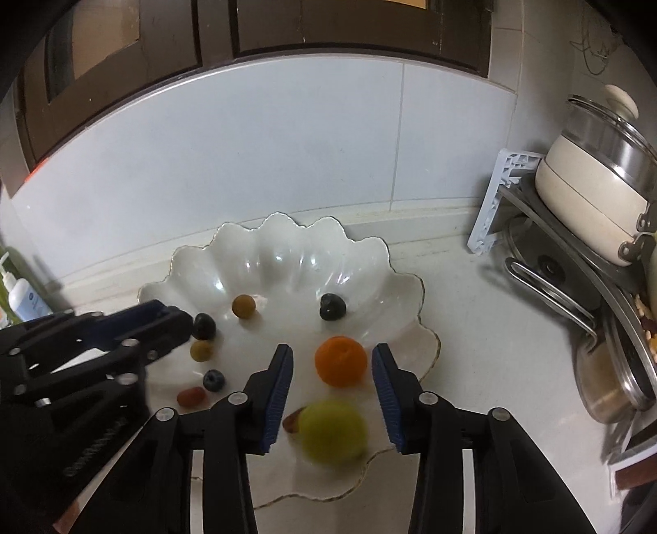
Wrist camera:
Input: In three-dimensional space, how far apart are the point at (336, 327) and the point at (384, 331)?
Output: Close to 5.3 centimetres.
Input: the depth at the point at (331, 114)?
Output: I'd say 22.2 centimetres.
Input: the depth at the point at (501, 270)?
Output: Around 32.2 centimetres.
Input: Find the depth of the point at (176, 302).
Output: I'd say 24.4 centimetres.
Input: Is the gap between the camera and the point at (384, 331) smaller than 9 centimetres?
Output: no
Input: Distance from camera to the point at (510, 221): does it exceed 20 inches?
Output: no
